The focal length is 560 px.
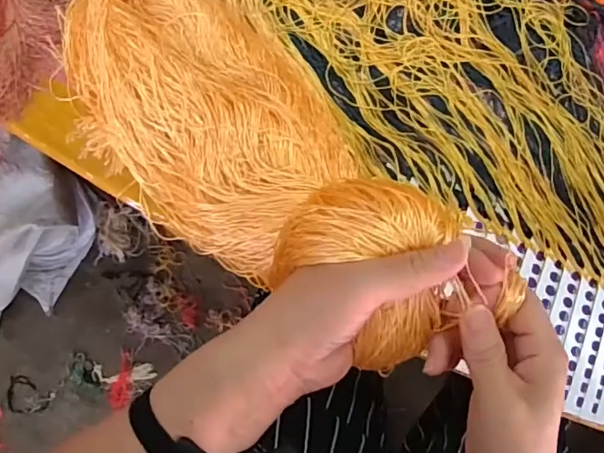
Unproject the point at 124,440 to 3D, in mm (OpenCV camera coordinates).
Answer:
(-107, 128, 305)

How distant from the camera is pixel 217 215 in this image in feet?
1.439

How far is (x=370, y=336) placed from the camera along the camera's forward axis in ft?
0.992

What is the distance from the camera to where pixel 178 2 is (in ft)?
1.534

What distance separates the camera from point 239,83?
1.536ft

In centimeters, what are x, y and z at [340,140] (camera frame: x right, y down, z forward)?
(3.3, -7.4, 48.3)

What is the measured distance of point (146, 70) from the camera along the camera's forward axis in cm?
45.0

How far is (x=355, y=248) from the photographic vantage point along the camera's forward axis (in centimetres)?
27.8

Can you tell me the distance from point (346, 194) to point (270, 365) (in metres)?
0.098

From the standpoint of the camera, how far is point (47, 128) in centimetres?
47.6

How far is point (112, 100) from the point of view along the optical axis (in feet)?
1.499

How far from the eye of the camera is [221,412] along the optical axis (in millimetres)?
291

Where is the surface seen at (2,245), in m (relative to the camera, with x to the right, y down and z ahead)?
(-0.473, 0.039, 0.794)
